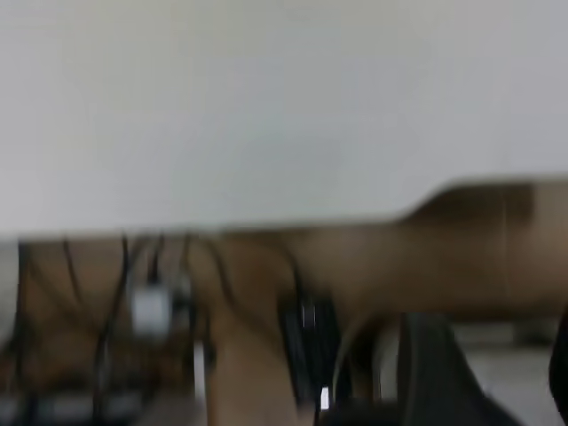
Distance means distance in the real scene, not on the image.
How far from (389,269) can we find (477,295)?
14.0 centimetres

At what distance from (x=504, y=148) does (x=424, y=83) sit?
0.079 metres

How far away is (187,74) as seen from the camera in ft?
1.397

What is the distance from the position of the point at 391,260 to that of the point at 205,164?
48.5 cm

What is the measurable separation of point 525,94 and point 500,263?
0.482m

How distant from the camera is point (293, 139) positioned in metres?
0.424

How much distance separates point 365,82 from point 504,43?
108 mm

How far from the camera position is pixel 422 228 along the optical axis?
84.6 centimetres

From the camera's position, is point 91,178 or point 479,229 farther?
point 479,229

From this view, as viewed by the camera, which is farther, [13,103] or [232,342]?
[232,342]

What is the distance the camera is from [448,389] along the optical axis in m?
0.088

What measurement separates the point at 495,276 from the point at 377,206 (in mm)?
500

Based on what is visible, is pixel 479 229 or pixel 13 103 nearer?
pixel 13 103

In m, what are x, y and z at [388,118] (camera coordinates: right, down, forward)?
(0.076, -0.078, 0.421)

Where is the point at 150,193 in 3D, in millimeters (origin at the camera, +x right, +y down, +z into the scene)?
(-110, -20, 429)

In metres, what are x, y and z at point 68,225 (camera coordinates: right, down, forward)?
(-0.174, 0.005, 0.431)

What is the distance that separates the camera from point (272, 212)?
426 millimetres

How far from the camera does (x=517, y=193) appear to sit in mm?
849

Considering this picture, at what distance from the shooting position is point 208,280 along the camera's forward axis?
838mm

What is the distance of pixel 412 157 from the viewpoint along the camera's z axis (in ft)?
1.383

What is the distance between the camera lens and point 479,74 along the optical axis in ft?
1.371
